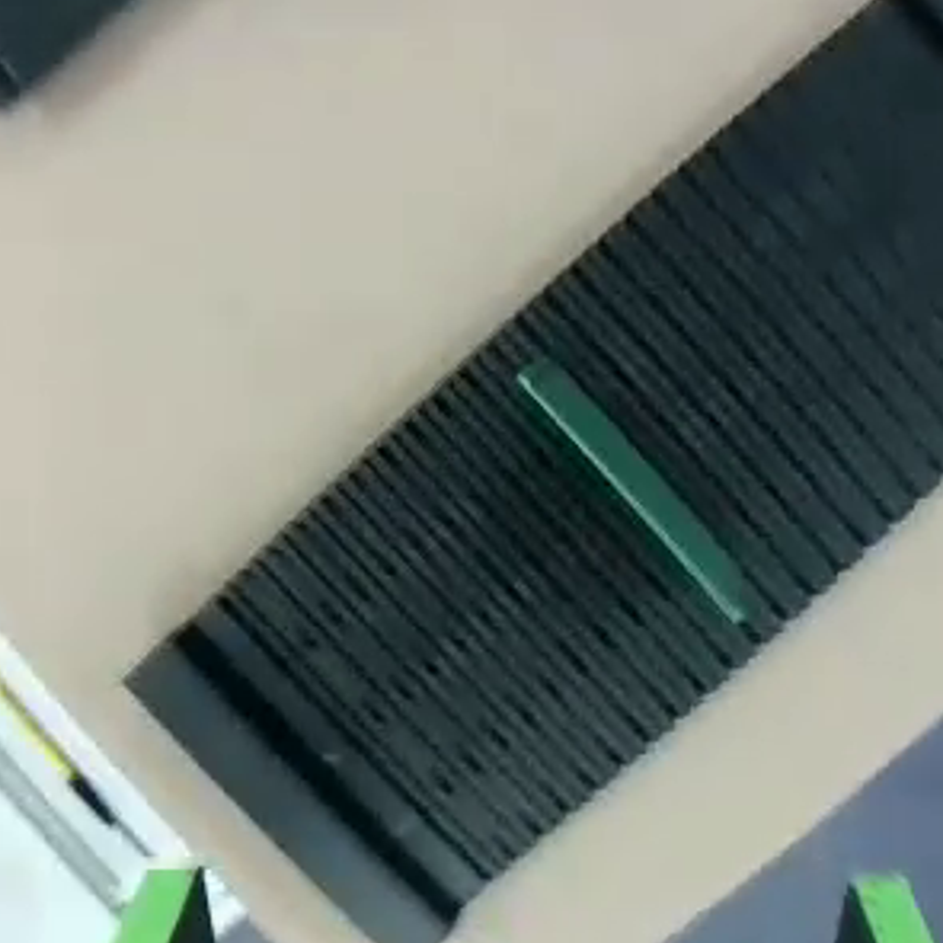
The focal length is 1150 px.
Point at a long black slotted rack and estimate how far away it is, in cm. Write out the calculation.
Pixel: (938, 263)
Endpoints: (526, 308), (800, 612)
Apparent size = sqrt((800 - 526)^2 + (612 - 308)^2) = 409 px
Actual size ≈ 17.5 cm
Depth = focal length * actual size / apparent size = 1150 * 17.5 / 409 = 49.2 cm
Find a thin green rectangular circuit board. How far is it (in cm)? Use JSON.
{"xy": [634, 503], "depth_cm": 46.0}
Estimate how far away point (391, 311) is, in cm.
49.1
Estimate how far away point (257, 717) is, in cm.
47.8
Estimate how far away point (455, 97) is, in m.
0.479
